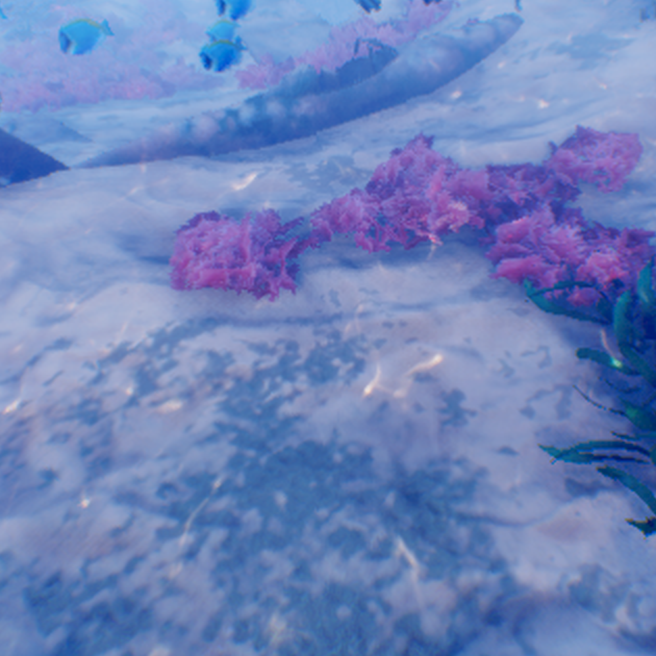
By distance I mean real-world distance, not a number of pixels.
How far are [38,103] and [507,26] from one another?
9.28 m

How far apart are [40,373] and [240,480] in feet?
8.03

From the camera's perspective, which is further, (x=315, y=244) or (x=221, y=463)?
(x=315, y=244)

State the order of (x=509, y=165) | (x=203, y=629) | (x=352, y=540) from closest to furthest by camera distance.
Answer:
(x=203, y=629) < (x=352, y=540) < (x=509, y=165)

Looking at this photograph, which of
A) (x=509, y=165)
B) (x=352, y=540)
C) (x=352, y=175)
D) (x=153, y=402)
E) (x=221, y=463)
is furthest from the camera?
(x=352, y=175)

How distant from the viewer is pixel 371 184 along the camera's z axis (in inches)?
313

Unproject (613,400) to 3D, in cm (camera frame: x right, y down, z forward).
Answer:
(242, 57, 575)

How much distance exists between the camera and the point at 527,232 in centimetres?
706

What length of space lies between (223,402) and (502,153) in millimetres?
5424

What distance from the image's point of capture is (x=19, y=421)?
6.35 meters

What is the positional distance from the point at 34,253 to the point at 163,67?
1228 cm

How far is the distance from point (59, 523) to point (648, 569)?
440 centimetres

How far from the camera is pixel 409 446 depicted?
19.1 ft

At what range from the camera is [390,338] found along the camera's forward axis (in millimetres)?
6720

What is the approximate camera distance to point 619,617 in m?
4.61

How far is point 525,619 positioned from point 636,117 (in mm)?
6893

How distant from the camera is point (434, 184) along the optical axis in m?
7.53

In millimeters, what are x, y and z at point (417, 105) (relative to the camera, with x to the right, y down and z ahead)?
(1530, -3827, 10881)

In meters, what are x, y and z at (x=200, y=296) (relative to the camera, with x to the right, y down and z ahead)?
(-1.37, -0.38, 7.24)

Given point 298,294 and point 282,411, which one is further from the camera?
point 298,294

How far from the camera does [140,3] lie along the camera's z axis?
70.8 ft

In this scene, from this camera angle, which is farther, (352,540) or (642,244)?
(642,244)

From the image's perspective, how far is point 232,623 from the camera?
4.98 meters
